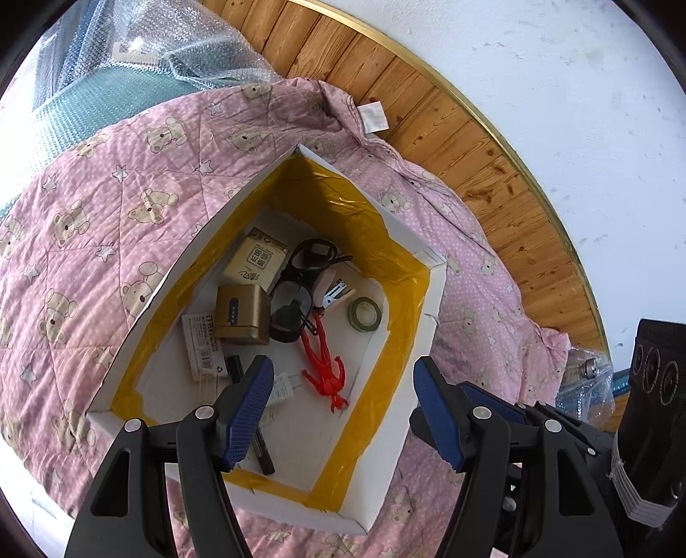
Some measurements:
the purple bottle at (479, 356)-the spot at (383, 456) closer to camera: no purple bottle in this image
white container (x, y): (422, 326)
